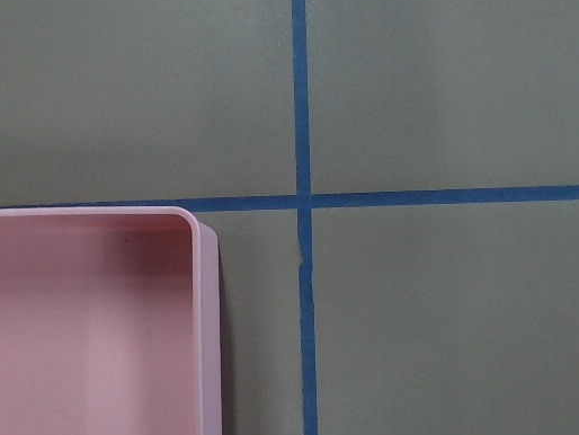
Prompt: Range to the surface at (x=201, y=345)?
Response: 28.1 centimeters.

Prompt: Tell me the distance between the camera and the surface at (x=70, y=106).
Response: 39.1 centimeters.

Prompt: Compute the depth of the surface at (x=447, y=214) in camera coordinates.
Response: 37.9 centimeters.

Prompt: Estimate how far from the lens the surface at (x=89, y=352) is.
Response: 38.4 centimeters.

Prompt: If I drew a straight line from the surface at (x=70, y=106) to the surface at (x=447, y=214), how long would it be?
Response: 29.4 centimeters.

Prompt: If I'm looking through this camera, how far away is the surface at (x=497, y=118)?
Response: 37.9 centimeters.

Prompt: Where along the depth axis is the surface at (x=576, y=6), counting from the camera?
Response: 37.9 centimeters.

